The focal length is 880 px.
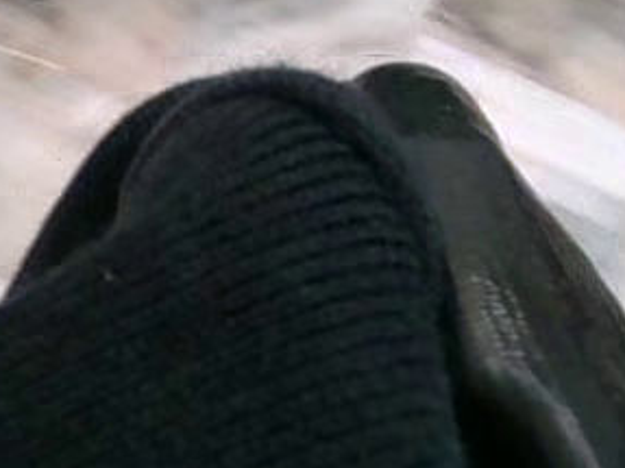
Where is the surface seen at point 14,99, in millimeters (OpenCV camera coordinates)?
(-374, -168, 1063)

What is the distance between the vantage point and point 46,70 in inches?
43.07

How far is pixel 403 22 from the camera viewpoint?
118.8cm

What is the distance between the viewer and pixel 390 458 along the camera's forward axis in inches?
3.06

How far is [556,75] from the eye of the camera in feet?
3.767

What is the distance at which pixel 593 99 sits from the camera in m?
1.128

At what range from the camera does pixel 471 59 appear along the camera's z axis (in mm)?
1154

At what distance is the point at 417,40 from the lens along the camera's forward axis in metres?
1.169

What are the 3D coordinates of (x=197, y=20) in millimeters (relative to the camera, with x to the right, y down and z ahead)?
(-156, -287, 1164)

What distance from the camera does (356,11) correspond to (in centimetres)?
119.4

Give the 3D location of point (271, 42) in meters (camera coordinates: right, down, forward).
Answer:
(-0.056, -0.251, 1.150)

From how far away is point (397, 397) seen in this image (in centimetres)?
7.7
